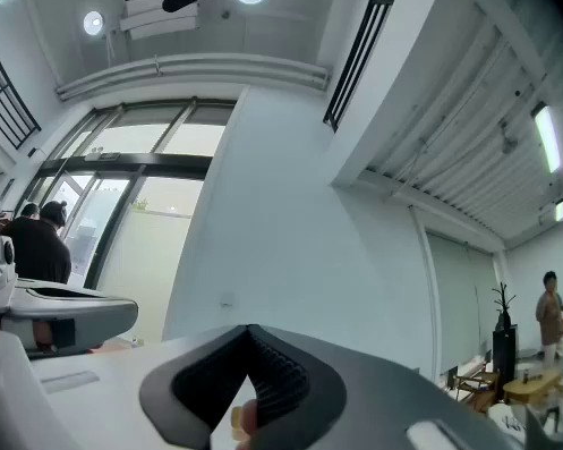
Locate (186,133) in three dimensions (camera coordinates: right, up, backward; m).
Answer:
(-1.279, 1.327, -2.032)

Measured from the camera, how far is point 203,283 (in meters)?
0.959

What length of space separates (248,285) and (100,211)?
1763mm

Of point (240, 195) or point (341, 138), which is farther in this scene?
point (341, 138)

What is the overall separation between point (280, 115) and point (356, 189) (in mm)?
1381

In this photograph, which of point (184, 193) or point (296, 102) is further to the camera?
point (296, 102)

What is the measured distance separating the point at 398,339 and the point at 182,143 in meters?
3.143

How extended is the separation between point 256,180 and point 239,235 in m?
0.539

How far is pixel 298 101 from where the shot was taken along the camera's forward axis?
8.195 ft

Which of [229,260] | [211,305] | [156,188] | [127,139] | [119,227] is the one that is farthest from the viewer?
[127,139]

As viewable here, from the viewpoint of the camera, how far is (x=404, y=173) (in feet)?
6.018

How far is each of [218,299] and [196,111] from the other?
2.917 meters

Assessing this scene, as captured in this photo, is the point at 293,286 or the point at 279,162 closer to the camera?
the point at 293,286

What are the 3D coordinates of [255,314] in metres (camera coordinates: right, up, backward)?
(-0.150, -0.557, -0.968)

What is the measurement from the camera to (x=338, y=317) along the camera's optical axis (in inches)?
43.52

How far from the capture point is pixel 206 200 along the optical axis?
48.67 inches

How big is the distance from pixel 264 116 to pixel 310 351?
2.437 meters

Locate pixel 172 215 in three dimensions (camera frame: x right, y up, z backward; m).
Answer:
(-1.019, 0.103, -1.413)

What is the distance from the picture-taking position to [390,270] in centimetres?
143.4

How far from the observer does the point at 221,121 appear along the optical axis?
90.30 inches

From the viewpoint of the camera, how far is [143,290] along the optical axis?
3.461 ft

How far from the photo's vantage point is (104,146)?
160.0 centimetres

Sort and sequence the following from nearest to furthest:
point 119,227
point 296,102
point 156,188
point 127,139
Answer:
point 119,227, point 156,188, point 127,139, point 296,102
